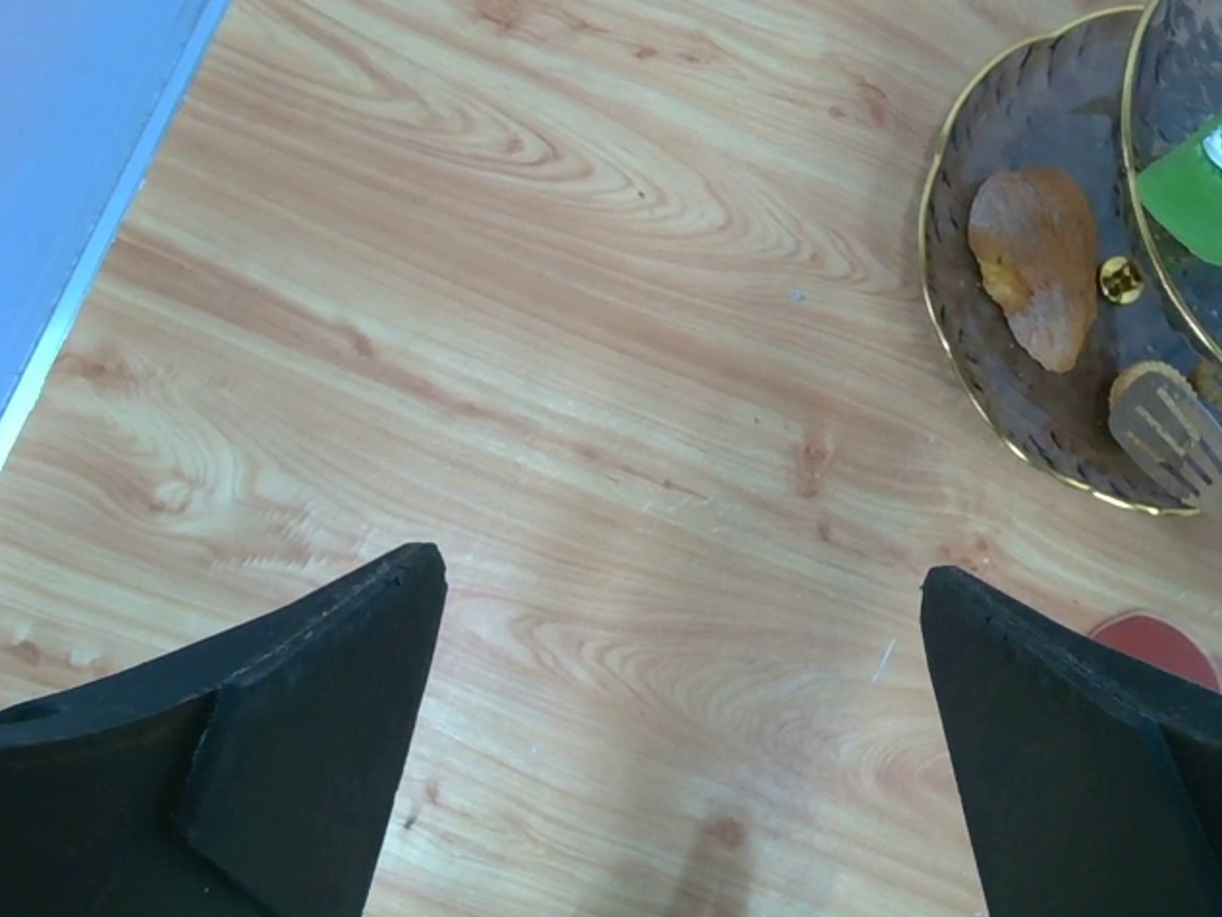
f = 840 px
Quick check: width of the brown pastry seen at [1029, 232]? About 0.056 meters.
Next: overall length of the brown pastry seen at [1029, 232]. It's 0.087 meters long.
Let me know the depth of the brown pastry seen at [1029, 232]. Close to 0.389 meters.
